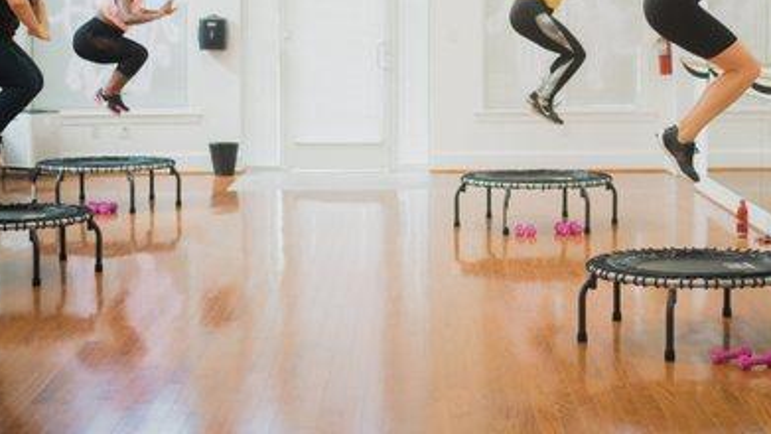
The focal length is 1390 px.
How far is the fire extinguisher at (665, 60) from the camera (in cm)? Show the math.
Opposite edges: (664, 39), (665, 76)
Actual span ≈ 32.8 cm
Span in pixels = √((665 − 664)² + (76 − 39)²) = 37 px
Distance from the camera = focal length × actual span / span in pixels = 1390 × 32.8 / 37 = 1232.2 cm
